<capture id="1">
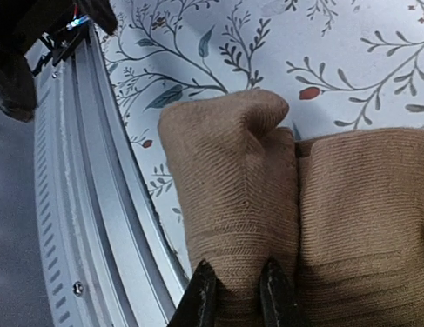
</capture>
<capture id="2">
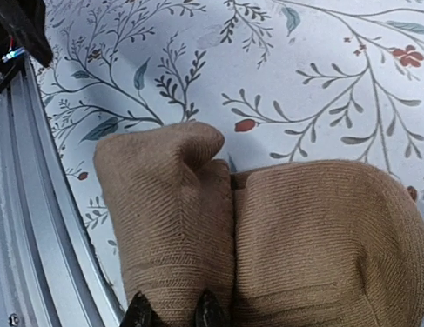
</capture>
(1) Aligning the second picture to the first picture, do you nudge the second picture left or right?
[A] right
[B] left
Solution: [A]
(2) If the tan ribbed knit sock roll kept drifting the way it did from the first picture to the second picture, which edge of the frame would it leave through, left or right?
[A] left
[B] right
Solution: [A]
